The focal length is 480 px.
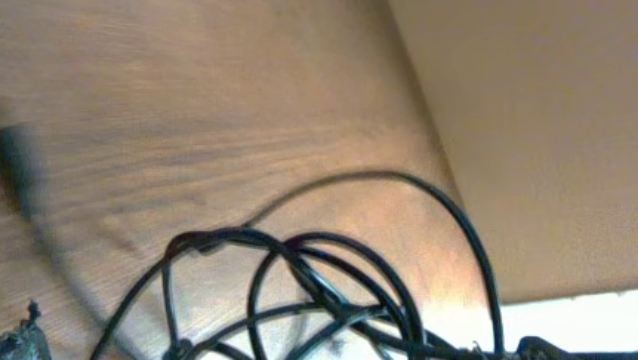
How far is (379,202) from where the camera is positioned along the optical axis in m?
0.563

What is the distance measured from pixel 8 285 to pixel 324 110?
14.61 inches

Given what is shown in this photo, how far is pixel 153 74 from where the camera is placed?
28.7 centimetres

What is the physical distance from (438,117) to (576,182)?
27.6 centimetres

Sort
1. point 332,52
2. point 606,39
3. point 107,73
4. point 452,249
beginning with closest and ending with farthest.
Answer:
point 107,73 → point 332,52 → point 452,249 → point 606,39

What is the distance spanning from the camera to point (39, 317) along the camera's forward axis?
0.182 metres

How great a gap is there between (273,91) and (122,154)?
19.4cm

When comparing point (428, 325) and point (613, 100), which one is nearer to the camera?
point (428, 325)

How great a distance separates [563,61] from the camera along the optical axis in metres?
0.887

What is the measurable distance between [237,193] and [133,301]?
0.382ft

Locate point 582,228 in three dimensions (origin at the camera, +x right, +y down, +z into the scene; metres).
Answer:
(0.486, 0.091, 0.914)

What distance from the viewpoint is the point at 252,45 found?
412 mm

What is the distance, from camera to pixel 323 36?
0.572 meters

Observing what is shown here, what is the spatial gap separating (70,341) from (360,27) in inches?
24.98

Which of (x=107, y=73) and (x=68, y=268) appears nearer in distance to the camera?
(x=68, y=268)

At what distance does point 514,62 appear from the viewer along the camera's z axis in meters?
0.917

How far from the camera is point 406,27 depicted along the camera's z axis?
97.7cm

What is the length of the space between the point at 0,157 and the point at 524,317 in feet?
3.180

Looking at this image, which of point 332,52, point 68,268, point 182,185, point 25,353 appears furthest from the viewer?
point 332,52

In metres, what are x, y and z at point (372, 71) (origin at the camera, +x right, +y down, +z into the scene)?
(0.076, -0.157, 0.709)

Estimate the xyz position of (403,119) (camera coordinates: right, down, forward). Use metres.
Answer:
(0.134, -0.097, 0.782)

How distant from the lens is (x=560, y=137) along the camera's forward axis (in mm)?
908

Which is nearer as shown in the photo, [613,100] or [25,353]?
[25,353]
